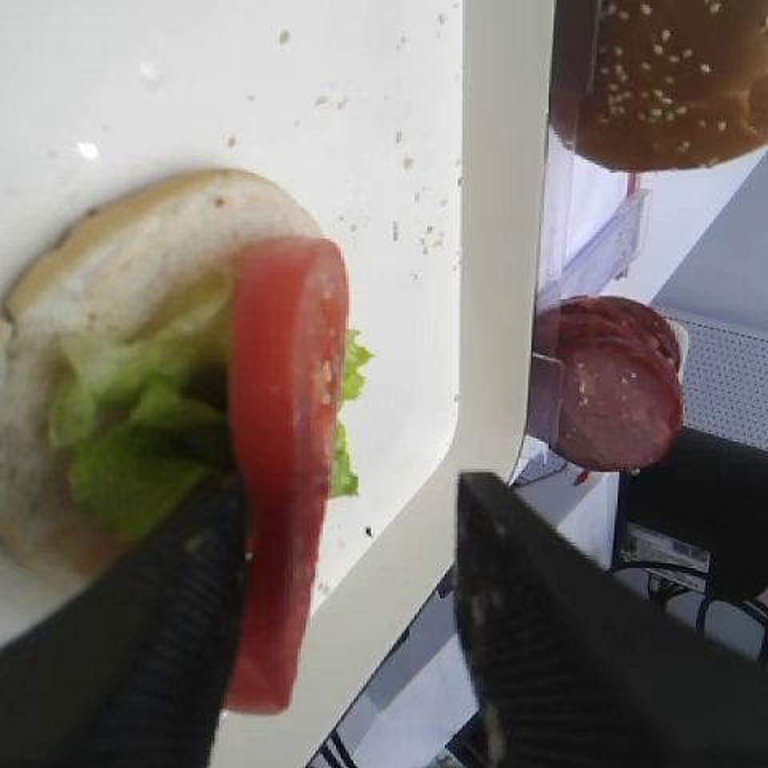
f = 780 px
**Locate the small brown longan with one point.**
This image doesn't seem to have a small brown longan in it.

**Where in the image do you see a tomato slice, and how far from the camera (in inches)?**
[288, 416], 5 in

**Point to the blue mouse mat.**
No blue mouse mat in view, so I can't say.

